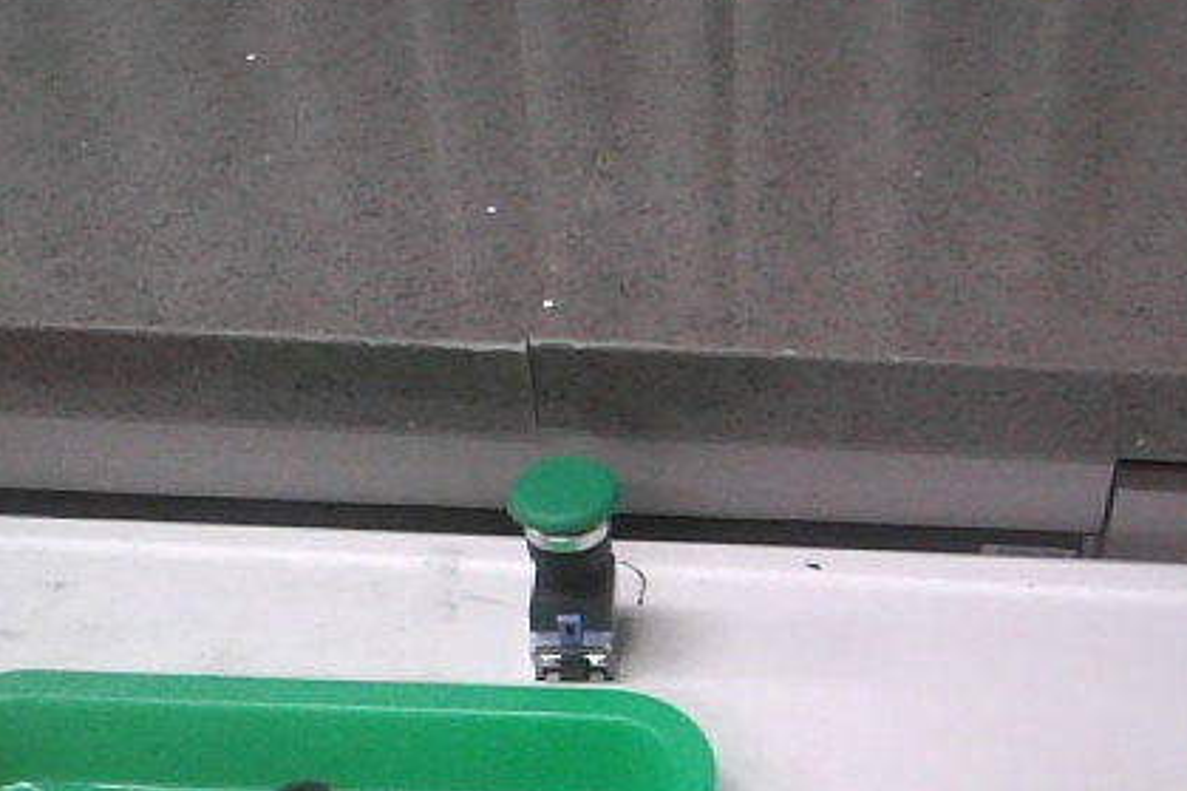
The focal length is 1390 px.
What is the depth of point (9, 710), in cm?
45.3
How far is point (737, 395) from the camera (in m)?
0.524
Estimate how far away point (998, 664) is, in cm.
52.0
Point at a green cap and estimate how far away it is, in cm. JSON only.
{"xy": [570, 494], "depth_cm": 48.0}
